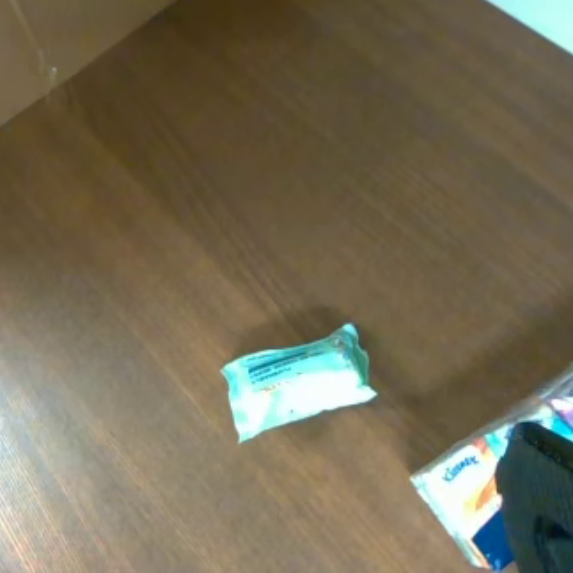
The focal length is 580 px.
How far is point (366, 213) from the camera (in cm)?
54.7
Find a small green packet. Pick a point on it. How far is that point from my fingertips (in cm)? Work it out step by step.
Where the fingertips would meet: at (215, 459), depth ≈ 9.5 cm
Small green packet: at (293, 384), depth ≈ 45.0 cm
Ahead = object depth - fingertip depth = 45.0 - 9.5 = 35.5 cm
Right of the fingertips ≈ 5.7 cm
Down from the fingertips ≈ 6.6 cm
Straight-line distance = √(ahead² + right² + down²) = √(35.5² + 5.7² + 6.6²) = 36.6 cm
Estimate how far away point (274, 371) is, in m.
0.45
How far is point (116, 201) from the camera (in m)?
0.58
